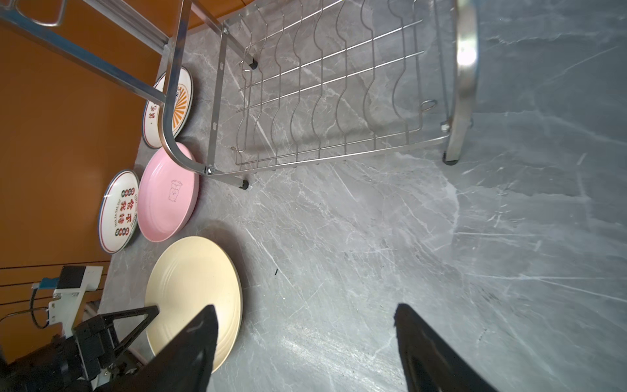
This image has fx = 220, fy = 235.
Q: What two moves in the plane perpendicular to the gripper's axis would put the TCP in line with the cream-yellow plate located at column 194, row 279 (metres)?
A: left by 0.194 m, down by 0.223 m
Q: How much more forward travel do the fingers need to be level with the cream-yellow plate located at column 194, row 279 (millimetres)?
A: 223 mm
